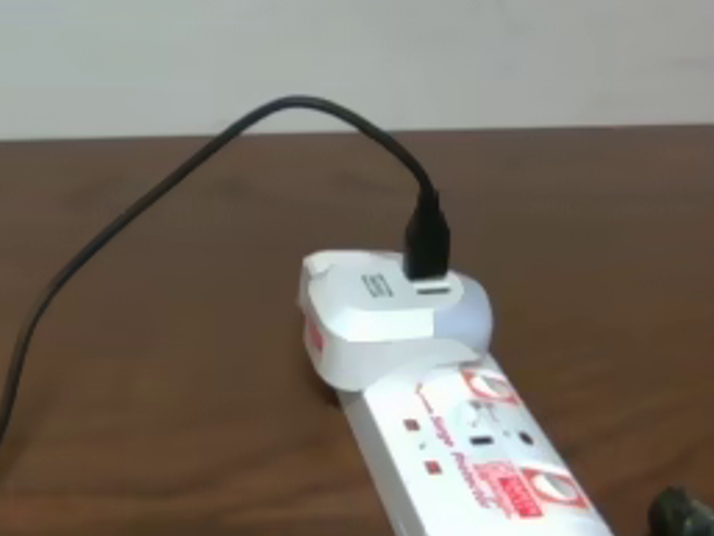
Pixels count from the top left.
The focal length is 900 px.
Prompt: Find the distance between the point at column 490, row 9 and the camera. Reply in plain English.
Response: Roughly 0.643 metres.

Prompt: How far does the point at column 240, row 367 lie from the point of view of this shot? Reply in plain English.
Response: The point at column 240, row 367 sits about 0.402 metres away.

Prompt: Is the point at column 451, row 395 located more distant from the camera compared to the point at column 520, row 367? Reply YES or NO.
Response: NO

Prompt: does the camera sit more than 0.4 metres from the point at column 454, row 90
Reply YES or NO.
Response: YES

